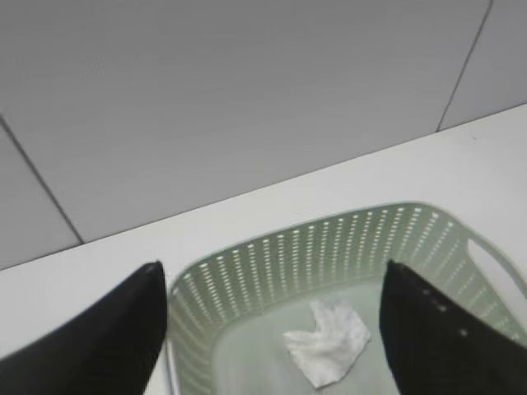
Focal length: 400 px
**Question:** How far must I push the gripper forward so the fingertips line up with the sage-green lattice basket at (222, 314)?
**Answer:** ~18.7 centimeters.

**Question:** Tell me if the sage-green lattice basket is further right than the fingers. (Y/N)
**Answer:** N.

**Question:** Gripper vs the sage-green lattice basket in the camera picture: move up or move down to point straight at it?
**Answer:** Down.

